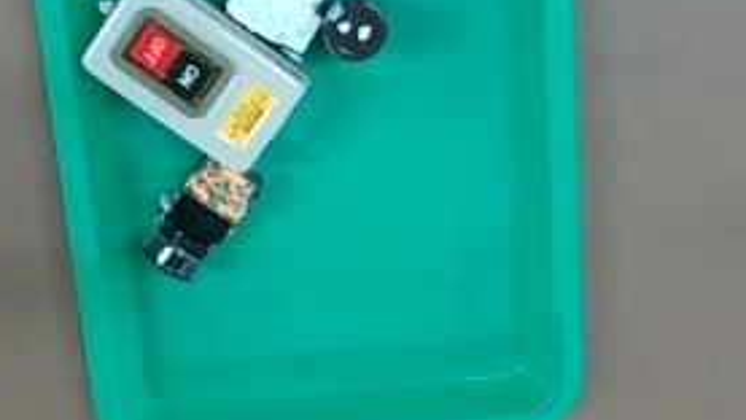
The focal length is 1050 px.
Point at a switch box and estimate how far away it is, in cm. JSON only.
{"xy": [195, 65], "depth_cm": 49.6}
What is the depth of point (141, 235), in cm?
56.7
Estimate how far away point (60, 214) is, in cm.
56.9
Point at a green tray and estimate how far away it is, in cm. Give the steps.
Location: (461, 275)
Opposite edges: (54, 158), (580, 116)
Span in pixels = √((580 - 54)² + (158 - 116)²) = 528 px
Physical span ≈ 26.6 cm
Depth = focal length · physical span / span in pixels = 1050 · 26.6 / 528 = 52.9 cm
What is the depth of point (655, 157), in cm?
55.9
